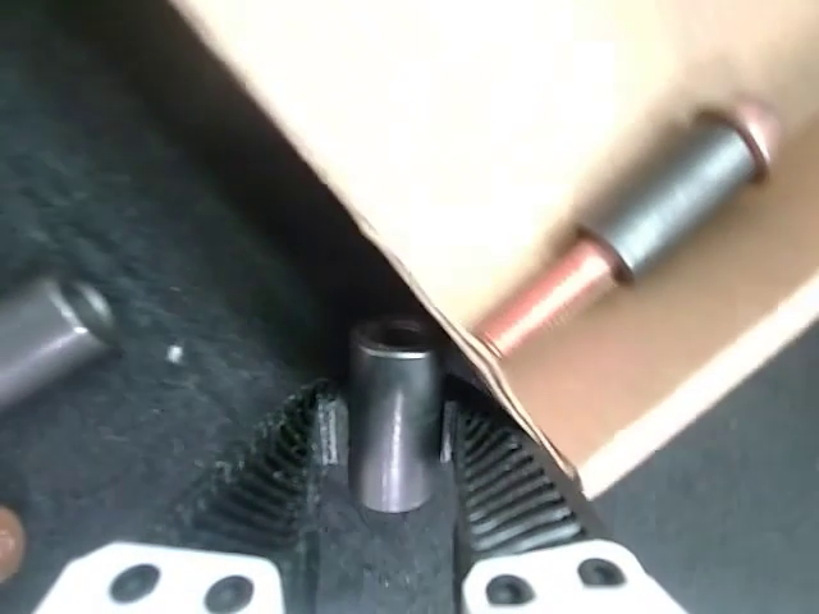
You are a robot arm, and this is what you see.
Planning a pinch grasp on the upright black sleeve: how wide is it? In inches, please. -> roughly 0.7 inches
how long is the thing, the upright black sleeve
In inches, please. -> roughly 1.6 inches
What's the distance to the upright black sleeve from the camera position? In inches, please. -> roughly 4.4 inches
